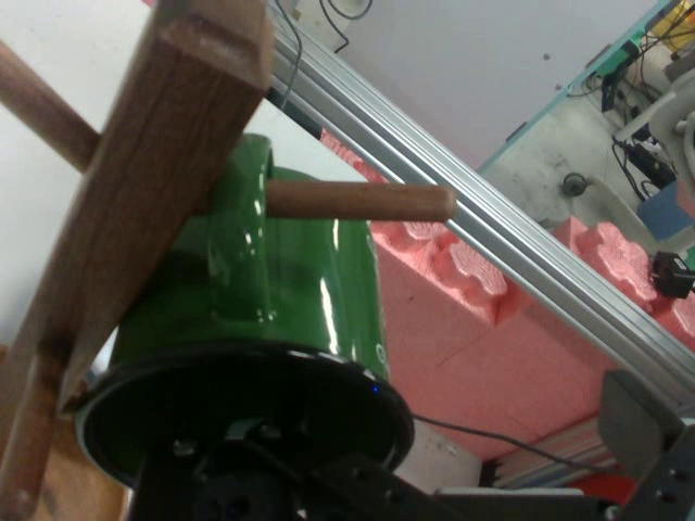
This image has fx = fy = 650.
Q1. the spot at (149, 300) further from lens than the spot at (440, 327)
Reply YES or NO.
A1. NO

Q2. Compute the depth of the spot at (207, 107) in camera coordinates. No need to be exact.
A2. Approx. 131 mm

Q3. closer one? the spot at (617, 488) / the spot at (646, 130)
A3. The spot at (617, 488)

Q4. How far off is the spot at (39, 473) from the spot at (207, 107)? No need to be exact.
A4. Approx. 90 mm

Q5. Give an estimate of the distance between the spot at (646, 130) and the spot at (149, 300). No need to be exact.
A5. Approx. 2276 mm

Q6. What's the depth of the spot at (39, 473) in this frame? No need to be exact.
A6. Approx. 148 mm

